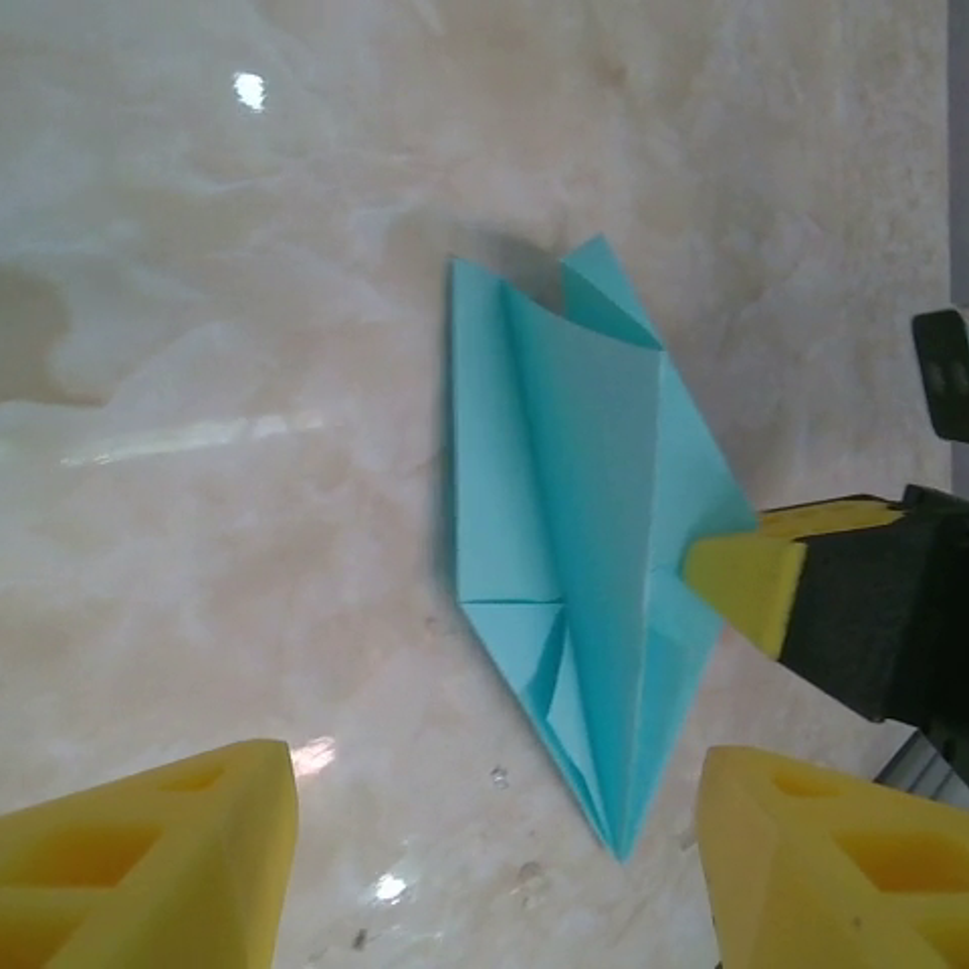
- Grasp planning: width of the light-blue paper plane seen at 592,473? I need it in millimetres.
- 86 millimetres
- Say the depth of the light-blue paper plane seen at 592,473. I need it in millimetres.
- 224 millimetres
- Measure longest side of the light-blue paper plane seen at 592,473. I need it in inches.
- 6 inches
